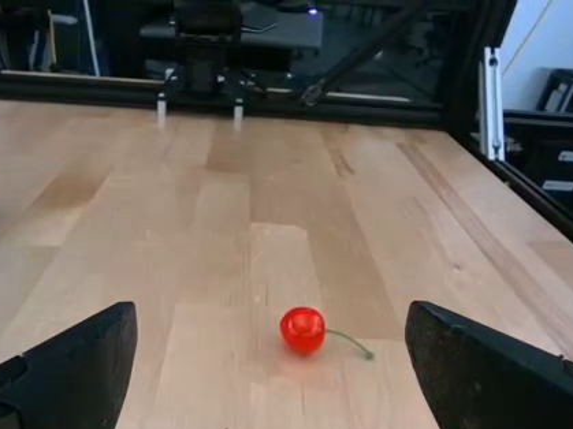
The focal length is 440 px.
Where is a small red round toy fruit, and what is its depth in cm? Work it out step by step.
Position in the image: (302, 325)
Endpoints: (302, 308), (302, 353)
Apparent size = 353 − 308 = 45 px
Real size ≈ 2.5 cm
Depth = focal length × real size / apparent size = 440 × 2.5 / 45 = 24.4 cm
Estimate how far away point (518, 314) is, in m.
0.290
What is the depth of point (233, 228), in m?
0.363
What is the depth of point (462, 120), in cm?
60.9
